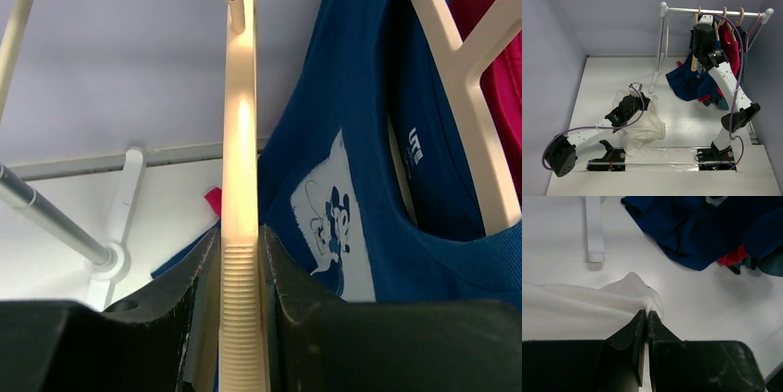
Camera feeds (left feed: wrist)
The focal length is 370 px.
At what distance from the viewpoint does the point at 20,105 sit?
0.475 m

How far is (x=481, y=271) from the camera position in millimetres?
161

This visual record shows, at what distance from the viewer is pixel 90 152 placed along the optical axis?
0.595 m

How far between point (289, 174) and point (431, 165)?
311 mm

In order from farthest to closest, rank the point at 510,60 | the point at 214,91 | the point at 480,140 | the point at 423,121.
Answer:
the point at 214,91, the point at 510,60, the point at 423,121, the point at 480,140

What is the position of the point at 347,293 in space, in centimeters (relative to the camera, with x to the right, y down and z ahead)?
(9.3, 10.5, 39.8)

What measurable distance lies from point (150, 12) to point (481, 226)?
0.376 meters

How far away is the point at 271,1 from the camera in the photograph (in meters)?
0.402

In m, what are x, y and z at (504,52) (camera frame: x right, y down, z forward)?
(0.164, -0.096, 0.245)

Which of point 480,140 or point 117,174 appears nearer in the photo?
point 480,140

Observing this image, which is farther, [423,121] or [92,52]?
[92,52]

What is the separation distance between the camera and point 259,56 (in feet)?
1.571

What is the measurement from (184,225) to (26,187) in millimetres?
295

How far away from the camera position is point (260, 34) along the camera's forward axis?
0.444m

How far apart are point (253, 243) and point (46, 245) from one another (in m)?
0.519

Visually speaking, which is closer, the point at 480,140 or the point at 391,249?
the point at 480,140

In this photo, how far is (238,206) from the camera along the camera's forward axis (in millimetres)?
143

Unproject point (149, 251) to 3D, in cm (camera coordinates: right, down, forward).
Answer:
(-16.7, 8.3, 54.5)

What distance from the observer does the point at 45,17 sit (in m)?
0.371

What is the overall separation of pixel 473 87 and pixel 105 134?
1.734 ft

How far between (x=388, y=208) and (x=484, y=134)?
0.107m

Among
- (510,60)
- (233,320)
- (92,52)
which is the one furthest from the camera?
(92,52)

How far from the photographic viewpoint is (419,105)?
212 mm
